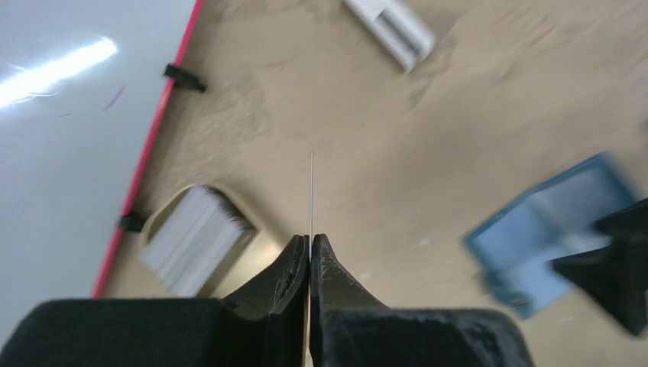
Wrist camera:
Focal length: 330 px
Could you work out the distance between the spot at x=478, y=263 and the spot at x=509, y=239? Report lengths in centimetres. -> Roughly 4.0 centimetres
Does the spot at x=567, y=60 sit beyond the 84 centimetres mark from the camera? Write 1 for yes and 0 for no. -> 0
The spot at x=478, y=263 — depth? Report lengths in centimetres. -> Roughly 33.4 centimetres
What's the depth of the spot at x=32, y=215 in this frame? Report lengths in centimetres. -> Roughly 27.5 centimetres
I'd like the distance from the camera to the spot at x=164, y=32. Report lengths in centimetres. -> Roughly 29.8 centimetres
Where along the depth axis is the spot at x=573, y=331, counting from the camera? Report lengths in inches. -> Roughly 13.0 inches
